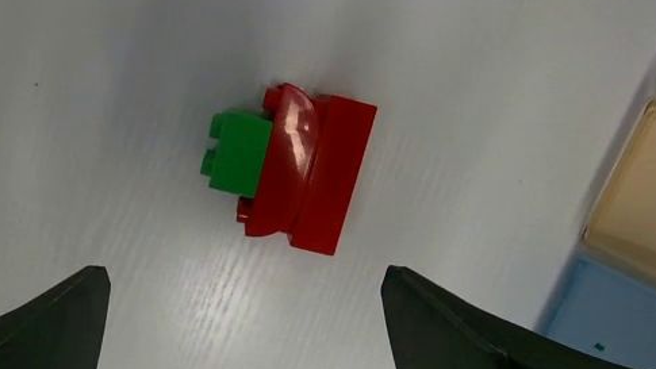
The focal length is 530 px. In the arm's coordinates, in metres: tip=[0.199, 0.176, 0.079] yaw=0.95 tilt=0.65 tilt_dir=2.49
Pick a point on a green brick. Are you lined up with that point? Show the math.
Green brick: at (233, 164)
Where the gripper would land if lowered straight down: (239, 225)
Gap right in the picture ~ -0.002 m
Gap up in the picture ~ 0.025 m
Picture right, in the arm's axes = (cos(yaw), sin(yaw)) = (cos(0.95), sin(0.95)) = (0.582, 0.813)
Picture up, in the arm's axes = (-sin(yaw), cos(yaw)) = (-0.813, 0.582)
Move = gap right * picture right + gap up * picture up = -0.002 * (0.582, 0.813) + 0.025 * (-0.813, 0.582) = (-0.021, 0.013) m
Goal = tip + move = (0.199, 0.176) + (-0.021, 0.013) = (0.178, 0.189) m
Length of the move = sqrt((-0.021)**2 + 0.013**2) = 0.025 m
Lined up (within 0.02 m)? 0.025 >= 0.02, so no
